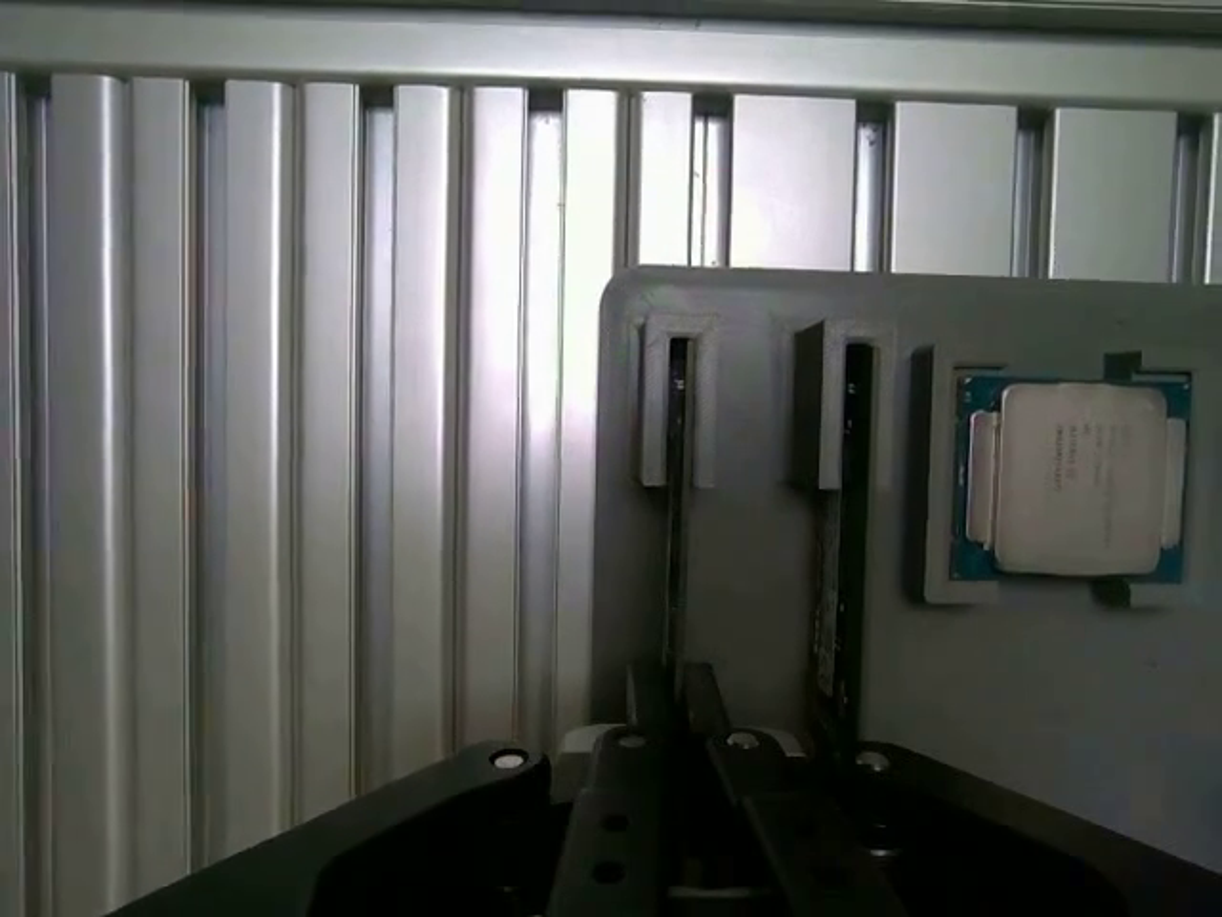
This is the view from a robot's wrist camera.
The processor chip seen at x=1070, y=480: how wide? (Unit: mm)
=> 51 millimeters.
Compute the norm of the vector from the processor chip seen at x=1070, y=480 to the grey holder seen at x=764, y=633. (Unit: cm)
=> 7.5 centimeters.
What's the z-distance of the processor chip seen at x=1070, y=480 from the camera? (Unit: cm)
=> 16.3 centimeters.
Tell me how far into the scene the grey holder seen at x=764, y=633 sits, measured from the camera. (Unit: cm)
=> 17.6 centimeters.
